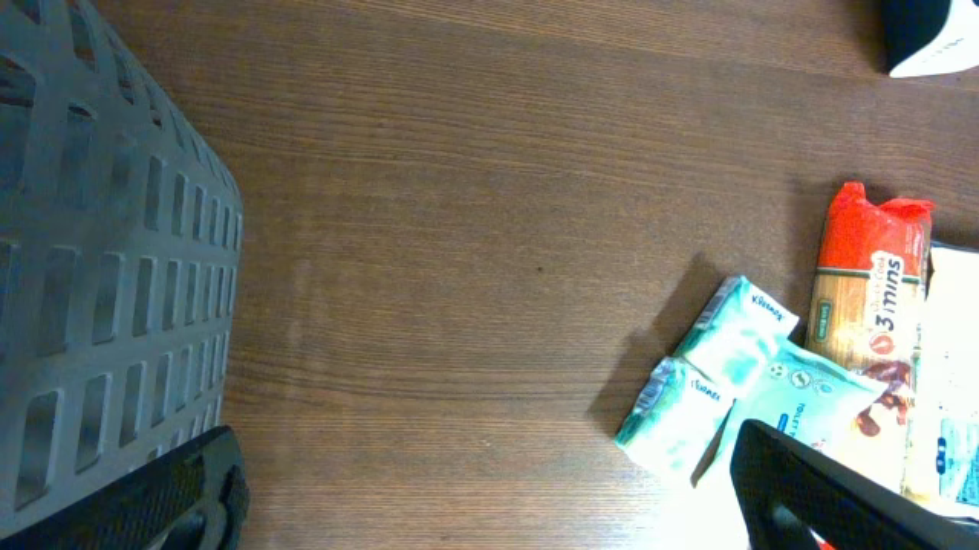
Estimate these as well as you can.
1. In order to align with the grey slotted plastic basket at <144, 281>, should the arm translate left or right?
left
2. How far forward of the tool tip is the grey slotted plastic basket at <144, 281>, along the tool axis? Report lengths in m. Round it.
roughly 0.09 m
